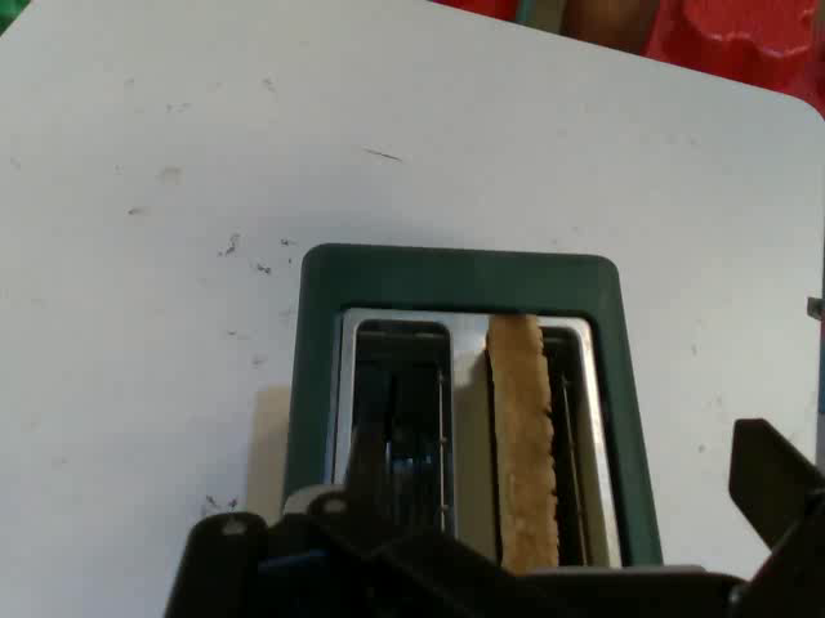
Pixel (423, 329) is 156 mm above the work surface.
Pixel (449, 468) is 159 mm above the work surface.
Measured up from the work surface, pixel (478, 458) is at 162 mm.
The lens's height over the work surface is 415 mm.
